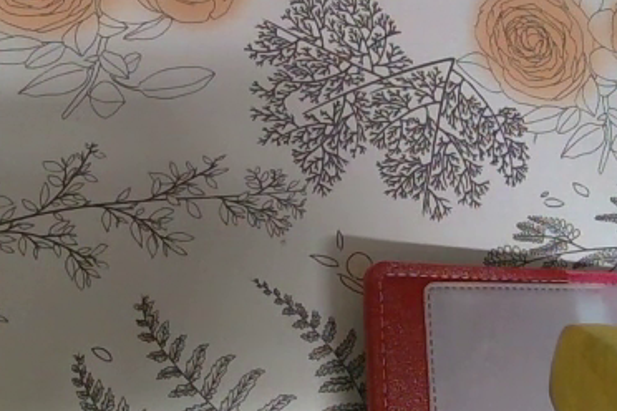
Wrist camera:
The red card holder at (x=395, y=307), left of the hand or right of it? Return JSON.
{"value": "right"}
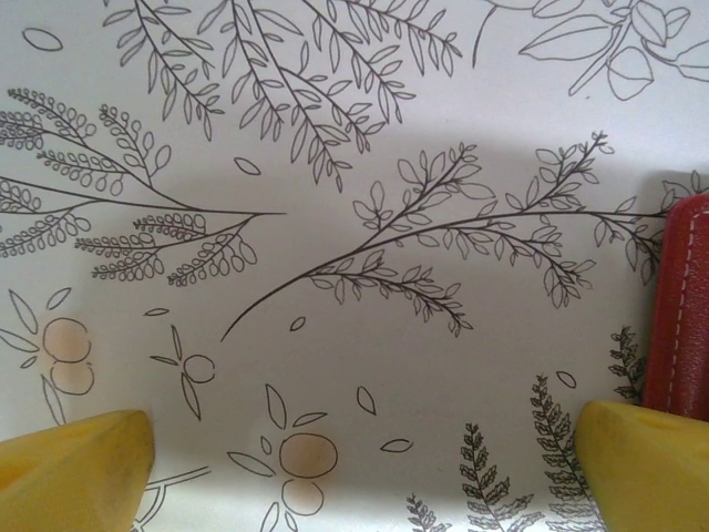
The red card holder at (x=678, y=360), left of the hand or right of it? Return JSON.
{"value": "right"}
